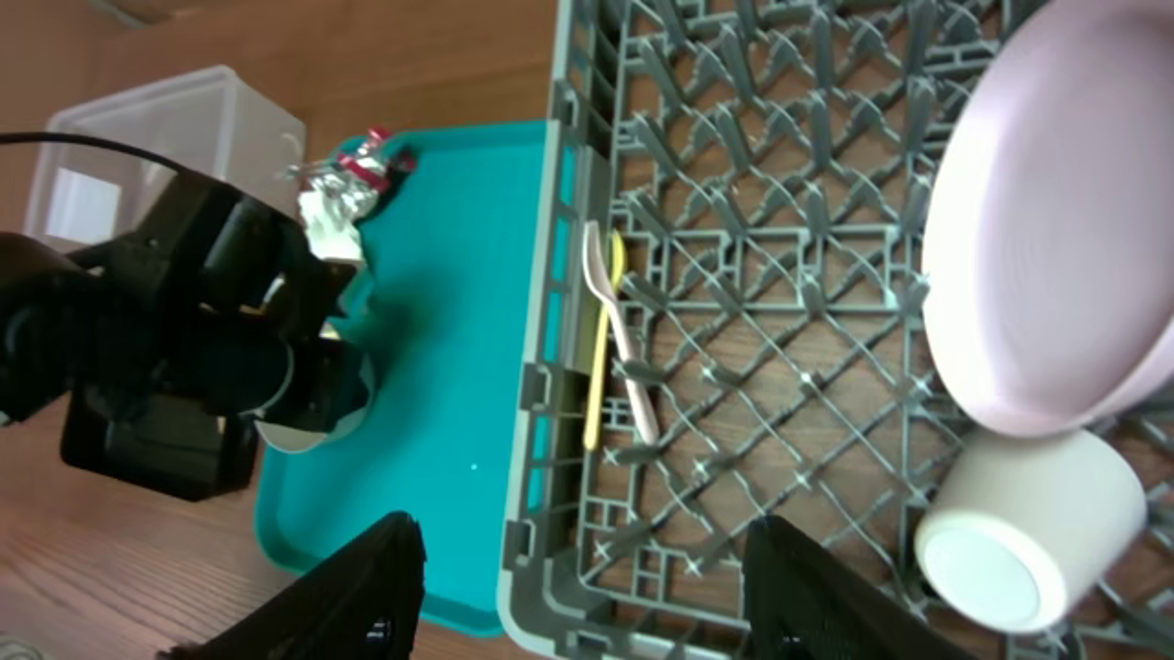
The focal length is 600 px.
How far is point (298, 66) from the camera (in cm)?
67.0
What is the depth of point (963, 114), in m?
0.313
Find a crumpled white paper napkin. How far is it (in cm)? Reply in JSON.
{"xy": [331, 224], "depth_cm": 55.1}
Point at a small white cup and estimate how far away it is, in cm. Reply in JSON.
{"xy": [1018, 523], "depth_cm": 24.1}
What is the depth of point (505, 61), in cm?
54.8
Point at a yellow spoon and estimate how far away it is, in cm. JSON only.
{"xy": [600, 358], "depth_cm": 42.2}
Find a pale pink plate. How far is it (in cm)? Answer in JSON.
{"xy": [1046, 239], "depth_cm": 29.2}
